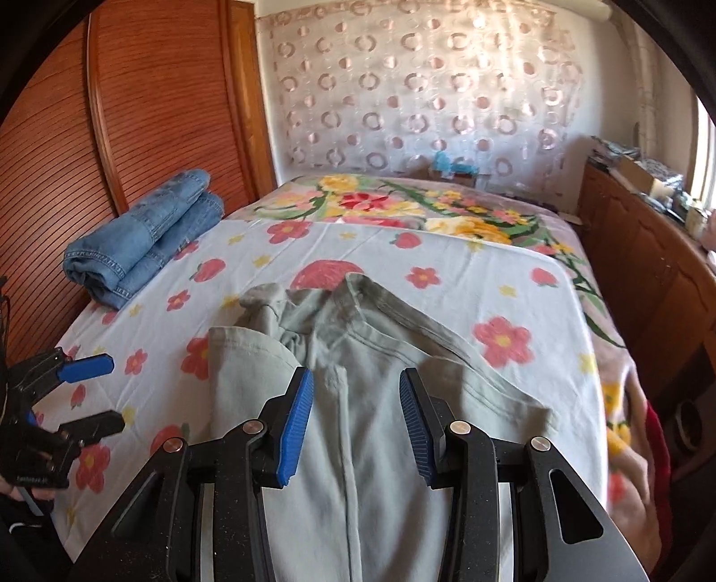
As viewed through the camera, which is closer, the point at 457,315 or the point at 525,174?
the point at 457,315

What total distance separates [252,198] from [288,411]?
1438 millimetres

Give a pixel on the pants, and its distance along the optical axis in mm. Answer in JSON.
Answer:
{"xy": [358, 358], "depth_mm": 213}

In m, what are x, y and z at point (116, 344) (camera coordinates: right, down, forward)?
(-0.289, 0.041, 0.247)

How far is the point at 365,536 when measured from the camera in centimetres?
12.1

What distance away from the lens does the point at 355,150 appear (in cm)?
185.0

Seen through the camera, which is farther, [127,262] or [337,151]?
[337,151]

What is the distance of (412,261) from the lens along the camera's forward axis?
0.309 meters

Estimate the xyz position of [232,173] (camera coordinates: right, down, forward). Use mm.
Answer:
(-573, -630, 1112)

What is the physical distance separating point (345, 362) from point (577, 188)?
7.004ft

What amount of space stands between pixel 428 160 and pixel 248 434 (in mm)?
2055

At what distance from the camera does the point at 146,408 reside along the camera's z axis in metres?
0.183

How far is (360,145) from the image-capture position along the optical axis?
1.814 m

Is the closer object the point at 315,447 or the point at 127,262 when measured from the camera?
the point at 315,447

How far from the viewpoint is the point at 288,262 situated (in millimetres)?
326

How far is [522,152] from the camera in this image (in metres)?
1.420

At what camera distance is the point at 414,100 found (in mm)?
1471

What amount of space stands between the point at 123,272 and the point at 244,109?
3.867 feet
